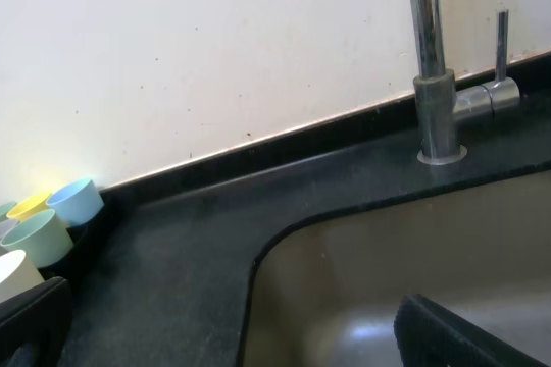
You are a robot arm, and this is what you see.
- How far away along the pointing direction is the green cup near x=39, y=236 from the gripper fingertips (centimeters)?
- About 27.2cm.
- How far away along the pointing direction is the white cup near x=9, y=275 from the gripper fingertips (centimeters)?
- About 18.6cm.
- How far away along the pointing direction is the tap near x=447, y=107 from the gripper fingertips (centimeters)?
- About 26.9cm.
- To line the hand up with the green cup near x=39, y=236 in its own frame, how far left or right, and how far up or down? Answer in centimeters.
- It's 25.6cm to the left and 18.2cm down.
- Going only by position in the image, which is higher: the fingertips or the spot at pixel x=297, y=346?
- The fingertips are higher in the image.
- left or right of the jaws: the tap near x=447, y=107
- Right.
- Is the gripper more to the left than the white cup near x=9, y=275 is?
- nope
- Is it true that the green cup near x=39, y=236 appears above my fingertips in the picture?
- Yep.
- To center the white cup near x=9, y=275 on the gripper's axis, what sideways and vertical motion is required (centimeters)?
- It's 23.8cm to the left and 16.9cm down in the gripper's frame.
